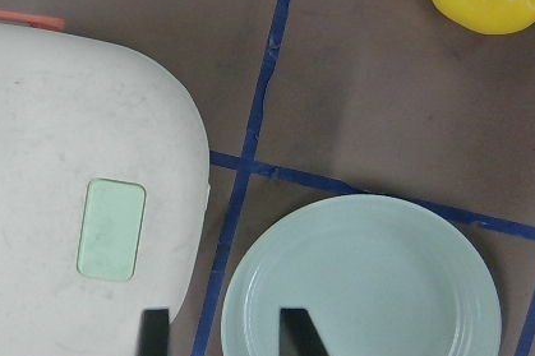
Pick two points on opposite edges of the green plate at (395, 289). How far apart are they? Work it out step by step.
Actual size ~ 19.6 cm
Opposite edges: (222, 330), (494, 289)
Size in pixels = sqrt((494 - 222)**2 + (330 - 289)**2) = 275 px
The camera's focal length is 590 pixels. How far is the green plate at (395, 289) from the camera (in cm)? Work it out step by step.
Distance = focal length * actual size / size in pixels = 590 * 19.6 / 275 = 42.1 cm
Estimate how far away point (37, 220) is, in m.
0.261
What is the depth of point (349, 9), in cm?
42.9
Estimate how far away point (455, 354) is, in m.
0.435
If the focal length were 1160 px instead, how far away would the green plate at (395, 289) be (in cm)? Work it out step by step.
Distance = focal length * actual size / size in pixels = 1160 * 19.6 / 275 = 82.7 cm
